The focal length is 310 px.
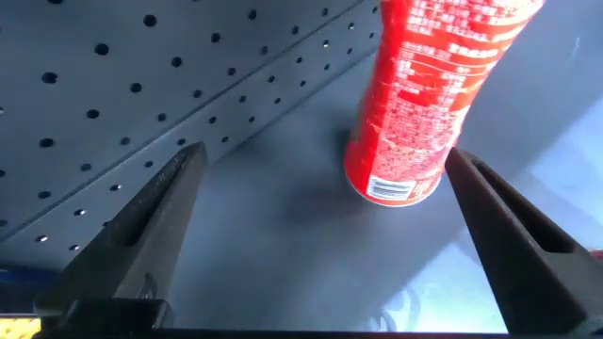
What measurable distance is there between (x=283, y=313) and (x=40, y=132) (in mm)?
159

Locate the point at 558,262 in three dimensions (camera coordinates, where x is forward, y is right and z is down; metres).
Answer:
(0.074, 0.063, 0.022)

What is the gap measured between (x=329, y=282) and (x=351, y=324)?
2.7cm

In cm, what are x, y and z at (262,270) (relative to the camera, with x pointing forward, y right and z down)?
(20.2, -2.5, 6.4)

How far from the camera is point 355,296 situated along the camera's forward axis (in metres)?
0.188

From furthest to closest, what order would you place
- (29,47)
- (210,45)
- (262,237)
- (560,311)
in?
(262,237) > (210,45) > (29,47) > (560,311)

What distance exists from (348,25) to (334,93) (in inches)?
2.09

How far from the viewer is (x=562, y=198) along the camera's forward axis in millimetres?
207

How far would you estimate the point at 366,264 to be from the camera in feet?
0.647

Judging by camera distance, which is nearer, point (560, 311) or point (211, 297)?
point (560, 311)

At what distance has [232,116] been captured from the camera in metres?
0.213

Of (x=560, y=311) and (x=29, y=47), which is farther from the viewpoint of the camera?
(x=29, y=47)

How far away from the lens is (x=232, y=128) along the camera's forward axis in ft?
0.725

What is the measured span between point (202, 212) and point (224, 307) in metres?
0.067

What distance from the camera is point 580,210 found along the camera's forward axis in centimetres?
20.2

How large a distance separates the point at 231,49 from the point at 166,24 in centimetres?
3.9

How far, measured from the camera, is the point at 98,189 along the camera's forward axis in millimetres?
184

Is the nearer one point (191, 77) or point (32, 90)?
point (32, 90)

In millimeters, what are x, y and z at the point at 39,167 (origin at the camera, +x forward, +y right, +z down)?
(153, -131, -3)

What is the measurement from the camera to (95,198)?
0.188 m

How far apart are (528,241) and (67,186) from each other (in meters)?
0.211

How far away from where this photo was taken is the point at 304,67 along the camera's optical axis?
0.734 ft

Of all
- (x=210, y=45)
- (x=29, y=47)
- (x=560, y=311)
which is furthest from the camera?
(x=210, y=45)
